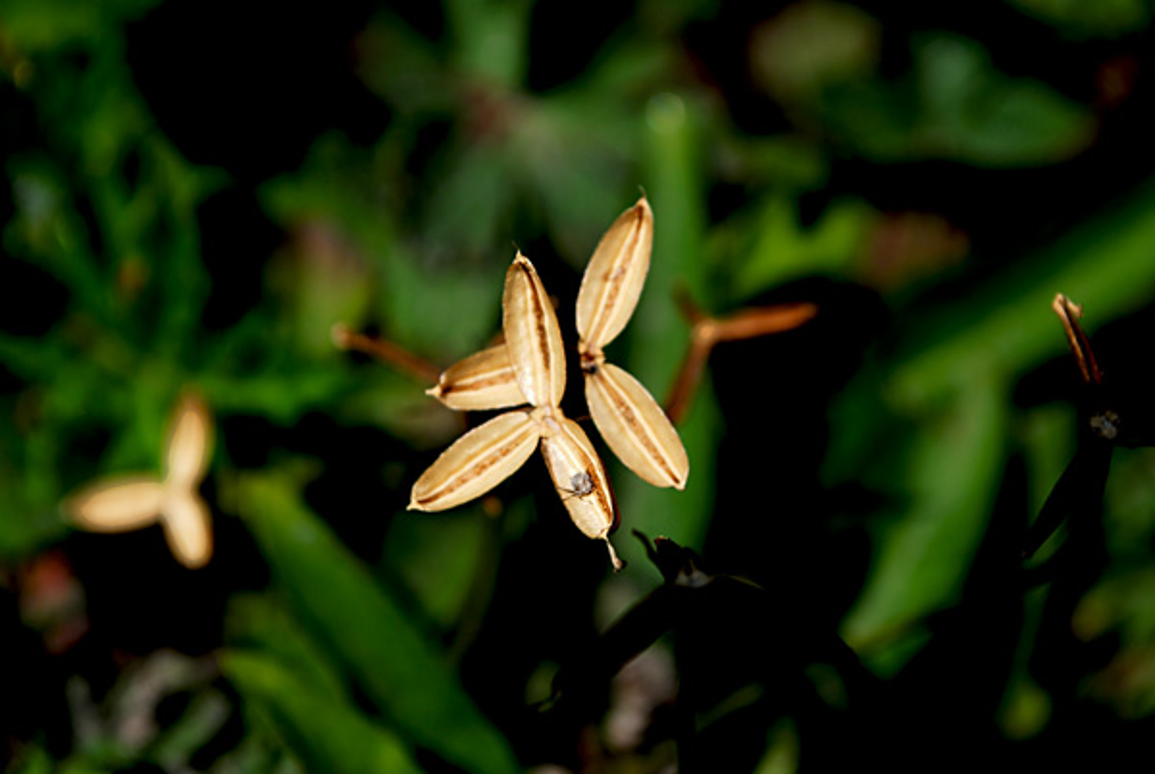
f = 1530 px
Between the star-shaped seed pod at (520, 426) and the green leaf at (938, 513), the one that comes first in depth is the star-shaped seed pod.
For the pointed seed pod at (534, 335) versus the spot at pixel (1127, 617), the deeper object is the spot at pixel (1127, 617).
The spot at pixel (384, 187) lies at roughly 17.9 cm from the camera.
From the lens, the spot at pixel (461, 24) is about 17.8 cm away.
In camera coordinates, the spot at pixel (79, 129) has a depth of 15.5 cm.
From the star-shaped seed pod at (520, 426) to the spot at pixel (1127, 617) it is 9.0 cm.
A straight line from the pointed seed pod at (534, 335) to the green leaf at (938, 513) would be 6.2 cm long.
